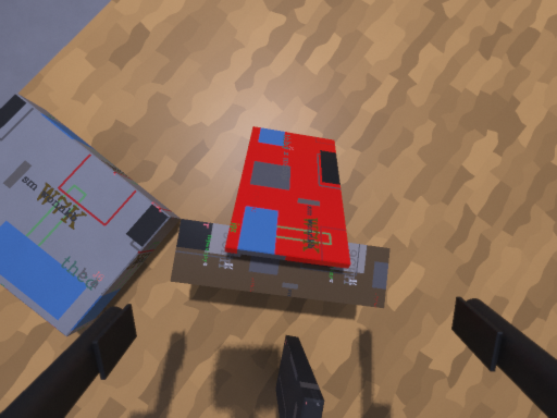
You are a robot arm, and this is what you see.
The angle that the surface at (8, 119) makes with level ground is 0°.
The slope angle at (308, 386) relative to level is 90°.
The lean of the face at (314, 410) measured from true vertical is 89°.
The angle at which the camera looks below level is 83°.
